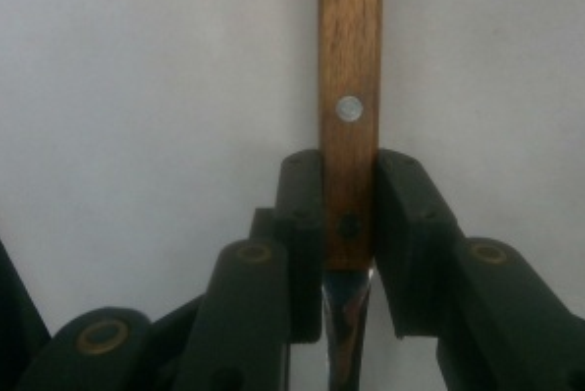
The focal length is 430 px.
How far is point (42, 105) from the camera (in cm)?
12.5
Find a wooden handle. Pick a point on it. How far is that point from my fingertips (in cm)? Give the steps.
Where the fingertips would meet: pixel (343, 180), depth ≈ 11.2 cm
Wooden handle: pixel (350, 46), depth ≈ 8.2 cm
Forward = object depth - fingertip depth = 8.2 - 11.2 = -3.0 cm
Right of the fingertips ≈ -0.1 cm
Down from the fingertips ≈ -2.8 cm
Total distance = √(forward² + right² + down²) = √((-3.0)² + (-0.1)² + (-2.8)²) = 4.1 cm
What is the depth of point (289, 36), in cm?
12.2
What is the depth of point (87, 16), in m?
0.125
